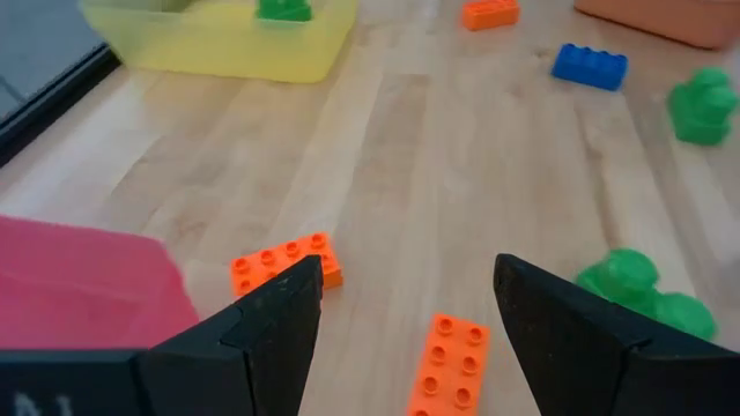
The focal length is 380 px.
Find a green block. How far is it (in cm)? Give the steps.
Pixel: (702, 98)
Endpoints: (693, 75), (715, 143)
Apparent size = √((715 - 693)² + (143 - 75)²) = 71 px
Physical size ≈ 6.2 cm
Depth = focal length · physical size / apparent size = 380 · 6.2 / 71 = 33.2 cm
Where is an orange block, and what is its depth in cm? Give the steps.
Pixel: (445, 392)
Endpoints: (421, 364), (482, 377)
Apparent size = √((482 - 421)² + (377 - 364)²) = 62 px
Physical size ≈ 3.1 cm
Depth = focal length · physical size / apparent size = 380 · 3.1 / 62 = 19.0 cm
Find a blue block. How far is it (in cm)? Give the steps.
Pixel: (586, 67)
Endpoints: (586, 83), (594, 50)
Apparent size = √((594 - 586)² + (83 - 50)²) = 34 px
Physical size ≈ 3.3 cm
Depth = focal length · physical size / apparent size = 380 · 3.3 / 34 = 36.9 cm
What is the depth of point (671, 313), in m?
0.188
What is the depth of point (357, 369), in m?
0.209
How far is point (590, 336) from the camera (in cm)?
6.5
